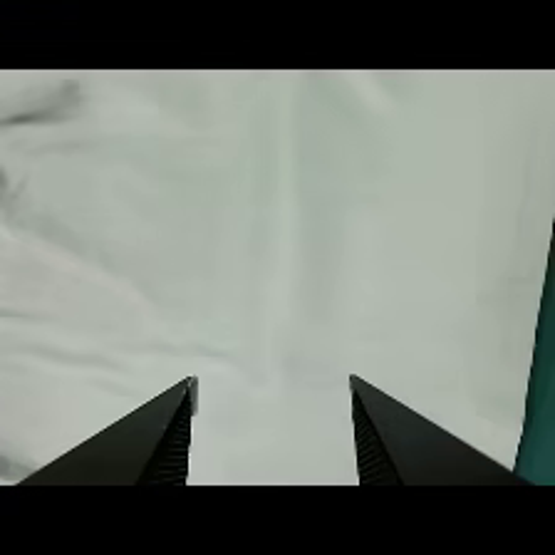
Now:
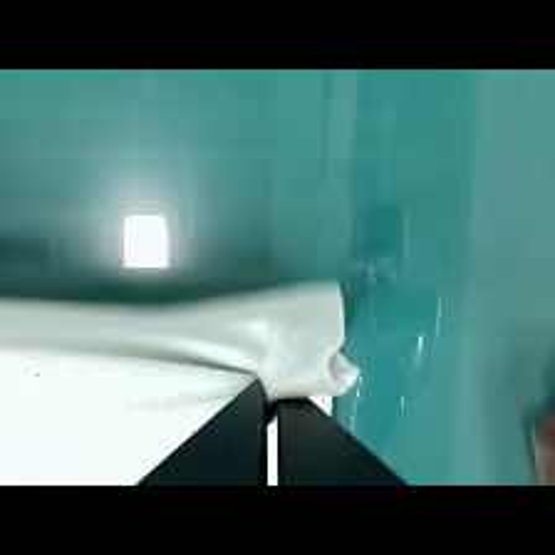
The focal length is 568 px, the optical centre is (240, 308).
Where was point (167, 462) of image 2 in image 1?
on the gripper
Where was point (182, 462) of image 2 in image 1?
on the gripper
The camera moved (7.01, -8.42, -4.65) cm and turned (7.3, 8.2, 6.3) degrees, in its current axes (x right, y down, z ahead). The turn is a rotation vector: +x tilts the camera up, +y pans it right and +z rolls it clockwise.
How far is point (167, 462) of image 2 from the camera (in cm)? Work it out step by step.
Match in image 1: it moves with the camera, so can't triangulate
Estimated depth ≈ 11.2 cm
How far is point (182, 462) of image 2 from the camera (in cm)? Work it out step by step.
Match in image 1: it moves with the camera, so can't triangulate
Estimated depth ≈ 11.2 cm
